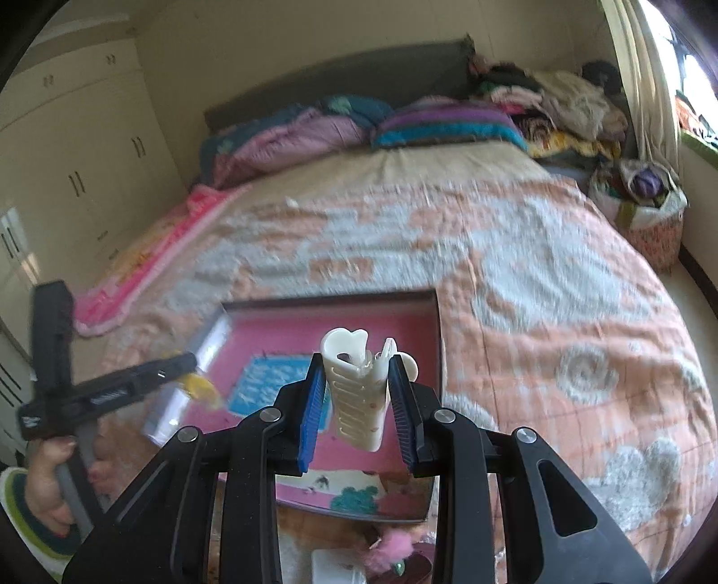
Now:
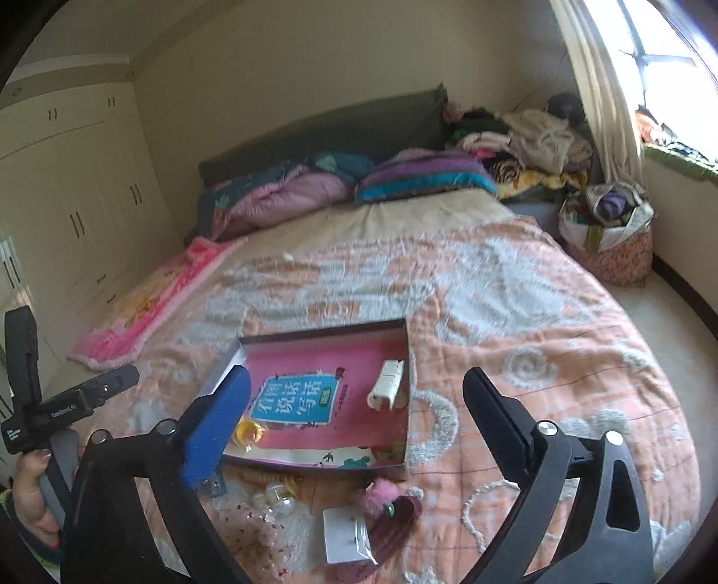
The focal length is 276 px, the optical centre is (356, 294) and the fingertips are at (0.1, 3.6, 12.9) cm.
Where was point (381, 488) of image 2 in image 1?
[390, 546]
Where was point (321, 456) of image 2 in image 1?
[313, 478]
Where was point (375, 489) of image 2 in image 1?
[383, 547]
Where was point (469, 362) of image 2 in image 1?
[516, 358]
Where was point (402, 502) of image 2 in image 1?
[416, 559]
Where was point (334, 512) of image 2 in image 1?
[326, 554]
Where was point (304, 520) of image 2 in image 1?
[289, 554]
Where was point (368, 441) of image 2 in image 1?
[377, 464]
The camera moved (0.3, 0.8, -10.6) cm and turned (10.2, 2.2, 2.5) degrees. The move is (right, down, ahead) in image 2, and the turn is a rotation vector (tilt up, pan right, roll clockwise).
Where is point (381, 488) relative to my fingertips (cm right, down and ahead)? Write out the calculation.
In image 1: (390, 546)
Lens distortion: too large to triangulate
Depth ≈ 19.6 cm
Right of the camera ≈ 2.1 cm
Down from the camera ≈ 16.9 cm
Offset = (right, down, depth) − fingertips = (2.1, 16.9, 19.6) − (0.1, 3.6, 12.9) = (2.0, 13.3, 6.7) cm
If I closed now, would that point be between the fingertips? no
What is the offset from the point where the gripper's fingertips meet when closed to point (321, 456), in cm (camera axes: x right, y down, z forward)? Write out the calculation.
In image 1: (313, 478)
Lens distortion: too large to triangulate
Depth ≈ 26.7 cm
Right of the camera ≈ -3.9 cm
Down from the camera ≈ 17.9 cm
Offset = (right, down, depth) − fingertips = (-3.9, 17.9, 26.7) − (0.1, 3.6, 12.9) = (-4.0, 14.3, 13.8) cm
If I closed now, would that point be between the fingertips? no
